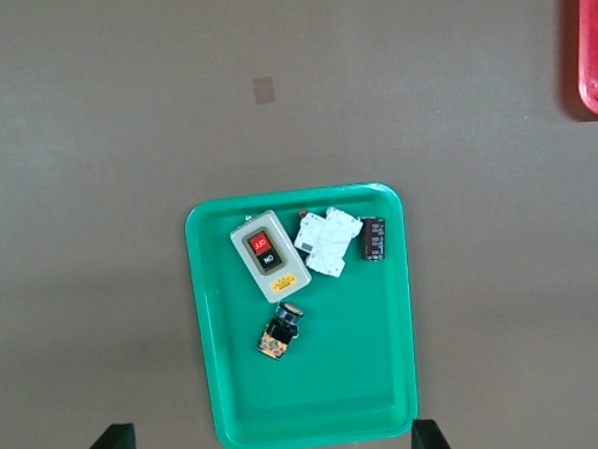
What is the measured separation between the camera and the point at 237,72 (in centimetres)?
57.4

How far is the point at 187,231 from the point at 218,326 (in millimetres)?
128

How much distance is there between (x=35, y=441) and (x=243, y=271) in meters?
0.370

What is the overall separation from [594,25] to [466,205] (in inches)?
10.40

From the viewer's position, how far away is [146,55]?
0.571m

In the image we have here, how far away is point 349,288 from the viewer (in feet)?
1.959

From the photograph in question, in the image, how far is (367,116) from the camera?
22.86 inches

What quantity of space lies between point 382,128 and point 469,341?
302 mm

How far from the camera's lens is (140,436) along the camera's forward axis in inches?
24.18

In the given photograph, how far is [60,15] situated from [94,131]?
13.8cm

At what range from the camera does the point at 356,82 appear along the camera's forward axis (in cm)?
57.7

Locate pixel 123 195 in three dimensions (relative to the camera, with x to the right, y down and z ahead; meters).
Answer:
(-0.218, -0.035, 0.585)

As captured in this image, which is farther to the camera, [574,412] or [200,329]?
[574,412]

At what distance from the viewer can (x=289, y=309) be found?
22.67 inches

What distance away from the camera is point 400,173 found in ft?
1.927

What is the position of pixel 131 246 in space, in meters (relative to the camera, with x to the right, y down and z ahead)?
(-0.211, 0.028, 0.591)

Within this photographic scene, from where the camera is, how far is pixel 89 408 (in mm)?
610

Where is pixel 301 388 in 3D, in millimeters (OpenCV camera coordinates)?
(3, 218, 609)

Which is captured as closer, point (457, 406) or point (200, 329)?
point (200, 329)

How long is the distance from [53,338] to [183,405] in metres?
0.190
